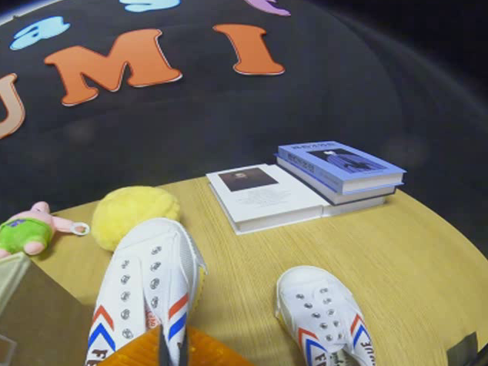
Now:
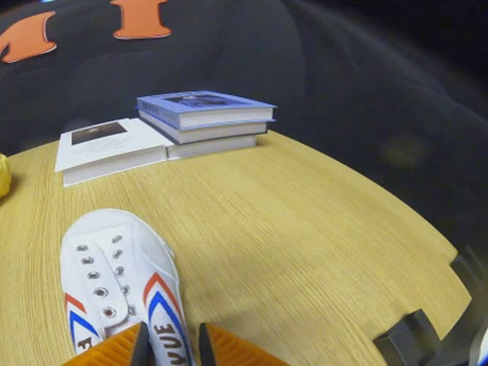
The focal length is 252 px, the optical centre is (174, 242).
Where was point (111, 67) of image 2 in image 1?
[242, 110]
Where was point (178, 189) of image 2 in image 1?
[340, 245]
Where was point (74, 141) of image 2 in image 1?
[229, 186]
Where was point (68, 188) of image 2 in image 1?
[242, 236]
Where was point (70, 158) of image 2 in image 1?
[241, 208]
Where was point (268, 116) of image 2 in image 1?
[399, 180]
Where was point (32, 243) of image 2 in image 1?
[225, 282]
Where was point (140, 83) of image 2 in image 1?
[268, 125]
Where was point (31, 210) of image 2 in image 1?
[210, 251]
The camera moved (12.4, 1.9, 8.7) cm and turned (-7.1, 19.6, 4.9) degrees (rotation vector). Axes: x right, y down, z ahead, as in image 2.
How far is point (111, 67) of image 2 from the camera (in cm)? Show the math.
Same point in image 1: (242, 110)
Lens distortion: too large to triangulate
Depth: about 54.1 cm
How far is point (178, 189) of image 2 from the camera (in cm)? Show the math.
Same point in image 1: (340, 245)
Lens distortion: too large to triangulate
Depth: about 31.0 cm
